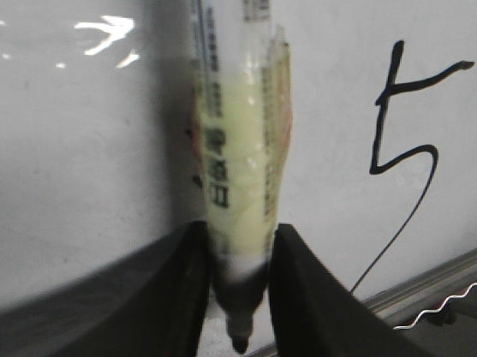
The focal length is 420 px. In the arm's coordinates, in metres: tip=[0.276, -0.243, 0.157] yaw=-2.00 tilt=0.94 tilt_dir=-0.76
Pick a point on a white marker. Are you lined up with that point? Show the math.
White marker: pixel (240, 143)
Spot straight below the gripper: (238, 254)
Offset right in the picture: about -0.022 m
Offset up in the picture: about 0.007 m
Picture right, in the arm's axes = (cos(yaw), sin(yaw)) = (cos(-2.00), sin(-2.00)) = (-0.416, -0.909)
Picture up, in the arm's axes = (-sin(yaw), cos(yaw)) = (0.909, -0.416)
Move = offset right * picture right + offset up * picture up = -0.022 * (-0.416, -0.909) + 0.007 * (0.909, -0.416) = (0.016, 0.017) m
Goal = tip + move = (0.276, -0.243) + (0.016, 0.017) = (0.292, -0.226) m
Distance to move = sqrt(0.016^2 + 0.017^2) = 0.023 m
Lined up (within 0.02 m)? 0.023 >= 0.02, so no
